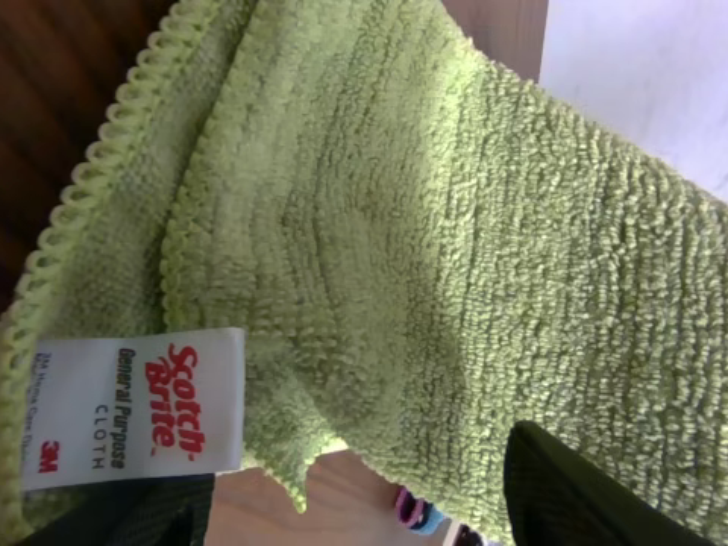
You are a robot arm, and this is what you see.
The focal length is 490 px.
Prompt: What's the z-distance of the point at <285, 507> from the camera (centimetres)?
Response: About 17 cm from the camera.

Prompt: What's the straight distance from the point at <244, 495> over to the point at <689, 291> (centimetres)?
Response: Best guess: 12 cm.

Prompt: For this image, is the point at <689, 291> less than 4 cm away from the camera?
Response: No.

Prompt: Let me know the depth of the point at <613, 299>. Report lengths in centimetres.
Response: The depth is 10 cm.

Prompt: Report the depth value at the point at <631, 202>. Report lengths in centimetres.
Response: It's 10 cm away.

Prompt: quick q: the point at <244, 495> farther from cam than the point at <149, 229>?
Response: Yes.

Prompt: Along the viewing direction, how far away is the point at <257, 153> (centimetres)?
Response: I'd say 9 cm.

Prompt: Give me the direct distance from the point at <285, 507> to the point at <149, 229>. Report lengths in centimetres.
Response: The distance is about 13 cm.

